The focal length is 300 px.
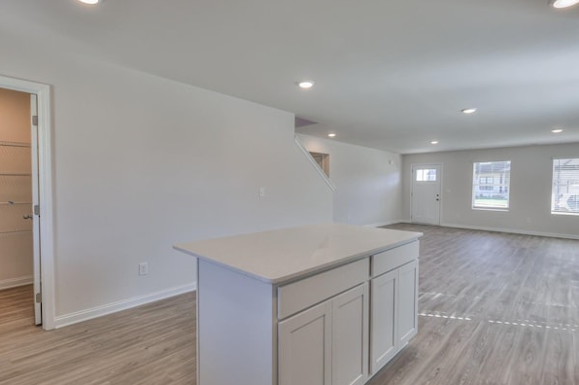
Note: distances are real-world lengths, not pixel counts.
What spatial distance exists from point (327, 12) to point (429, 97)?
2234 millimetres

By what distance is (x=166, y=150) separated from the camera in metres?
3.09

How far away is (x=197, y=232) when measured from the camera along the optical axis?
3.36 meters

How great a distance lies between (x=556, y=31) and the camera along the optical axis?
79.9 inches

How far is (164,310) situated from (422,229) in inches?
283

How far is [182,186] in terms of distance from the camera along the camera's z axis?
10.6 ft

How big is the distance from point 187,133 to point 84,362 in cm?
219

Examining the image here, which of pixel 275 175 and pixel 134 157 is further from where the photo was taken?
pixel 275 175

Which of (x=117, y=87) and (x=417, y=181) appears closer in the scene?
(x=117, y=87)

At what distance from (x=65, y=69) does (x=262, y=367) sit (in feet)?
9.12

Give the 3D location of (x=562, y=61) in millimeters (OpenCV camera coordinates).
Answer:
(2240, -1069, 2514)

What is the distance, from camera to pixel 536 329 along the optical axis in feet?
8.75

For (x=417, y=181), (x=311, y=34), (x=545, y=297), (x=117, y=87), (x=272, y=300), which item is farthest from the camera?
(x=417, y=181)

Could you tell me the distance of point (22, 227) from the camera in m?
3.56

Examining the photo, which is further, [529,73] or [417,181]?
[417,181]

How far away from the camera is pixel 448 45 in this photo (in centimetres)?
227

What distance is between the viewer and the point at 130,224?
2.86m

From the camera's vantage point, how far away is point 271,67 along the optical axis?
8.96ft

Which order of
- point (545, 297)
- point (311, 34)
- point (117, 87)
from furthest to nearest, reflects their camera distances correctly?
point (545, 297)
point (117, 87)
point (311, 34)

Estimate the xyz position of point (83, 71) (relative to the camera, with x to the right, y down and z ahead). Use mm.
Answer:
(-1777, -1039, 2580)

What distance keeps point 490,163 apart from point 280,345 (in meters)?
9.09

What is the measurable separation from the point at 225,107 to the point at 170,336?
2492 millimetres

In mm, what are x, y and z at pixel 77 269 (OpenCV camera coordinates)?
(-1844, 672, 2571)
